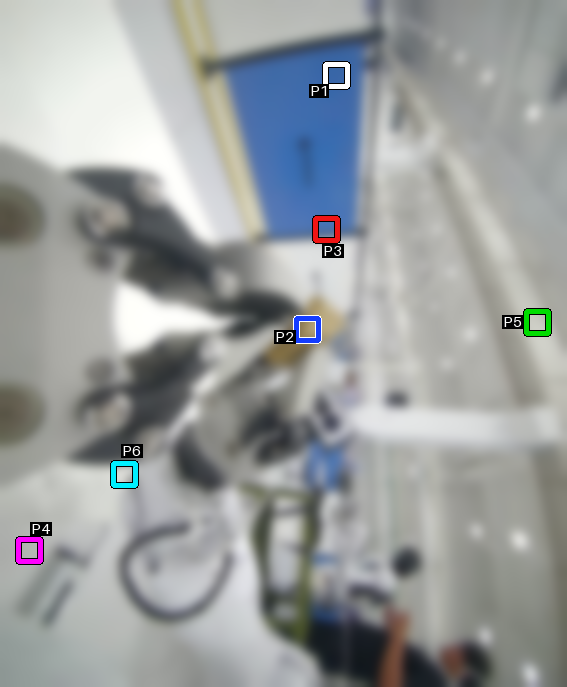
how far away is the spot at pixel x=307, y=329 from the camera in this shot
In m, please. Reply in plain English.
Roughly 0.14 meters.
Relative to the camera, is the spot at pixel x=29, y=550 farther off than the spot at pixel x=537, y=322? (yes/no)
No.
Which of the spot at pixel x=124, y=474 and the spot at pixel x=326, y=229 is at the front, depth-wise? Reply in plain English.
That would be the spot at pixel x=124, y=474.
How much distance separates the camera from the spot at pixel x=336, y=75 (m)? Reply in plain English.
Close to 1.60 meters.
